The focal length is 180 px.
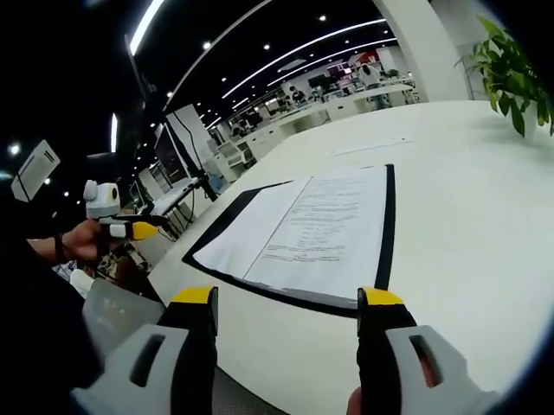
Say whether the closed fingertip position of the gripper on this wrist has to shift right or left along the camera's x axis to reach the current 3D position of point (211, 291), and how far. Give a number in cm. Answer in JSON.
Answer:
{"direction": "left", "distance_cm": 4.6}

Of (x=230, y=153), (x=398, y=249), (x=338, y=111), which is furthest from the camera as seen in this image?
(x=230, y=153)

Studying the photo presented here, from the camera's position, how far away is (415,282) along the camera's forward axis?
0.477 ft

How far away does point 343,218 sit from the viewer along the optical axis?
27.1cm

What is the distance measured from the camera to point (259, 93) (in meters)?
5.09

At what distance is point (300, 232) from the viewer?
29.2 centimetres

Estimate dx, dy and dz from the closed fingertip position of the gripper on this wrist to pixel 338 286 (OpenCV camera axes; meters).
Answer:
(0.054, 0.018, 0.052)

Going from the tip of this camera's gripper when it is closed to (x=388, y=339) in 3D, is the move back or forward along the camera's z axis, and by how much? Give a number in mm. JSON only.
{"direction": "back", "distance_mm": 75}

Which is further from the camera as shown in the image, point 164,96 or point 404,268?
point 164,96

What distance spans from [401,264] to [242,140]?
3.40 m

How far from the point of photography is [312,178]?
44.4cm

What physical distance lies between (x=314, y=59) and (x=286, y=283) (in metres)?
6.71

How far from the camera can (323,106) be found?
2.28 meters

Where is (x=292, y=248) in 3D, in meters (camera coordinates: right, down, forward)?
(0.013, 0.055, 0.271)

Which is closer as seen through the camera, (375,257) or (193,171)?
(375,257)

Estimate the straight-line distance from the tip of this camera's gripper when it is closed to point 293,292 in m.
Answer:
0.09

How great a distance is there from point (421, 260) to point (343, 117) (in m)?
2.37

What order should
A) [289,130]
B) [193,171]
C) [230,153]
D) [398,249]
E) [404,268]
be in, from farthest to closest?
[230,153] → [289,130] → [193,171] → [398,249] → [404,268]

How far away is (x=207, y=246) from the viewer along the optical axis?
41.5 centimetres

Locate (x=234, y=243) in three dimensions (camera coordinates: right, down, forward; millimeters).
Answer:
(-103, 66, 369)

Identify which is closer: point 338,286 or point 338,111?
point 338,286

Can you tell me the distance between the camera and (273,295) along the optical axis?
0.740 feet

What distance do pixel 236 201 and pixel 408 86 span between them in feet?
8.55

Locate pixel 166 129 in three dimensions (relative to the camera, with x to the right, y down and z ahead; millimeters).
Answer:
(-417, -295, 507)

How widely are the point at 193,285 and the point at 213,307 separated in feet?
0.97

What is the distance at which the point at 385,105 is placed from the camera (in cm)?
340.0

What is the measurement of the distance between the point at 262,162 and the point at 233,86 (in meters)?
5.28
